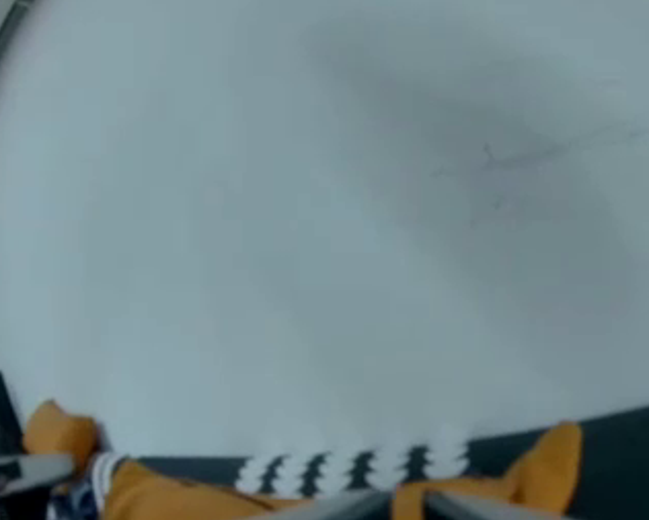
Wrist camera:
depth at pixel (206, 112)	46cm
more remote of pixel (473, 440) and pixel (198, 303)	pixel (198, 303)
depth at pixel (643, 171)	21cm
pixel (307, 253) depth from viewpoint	38cm
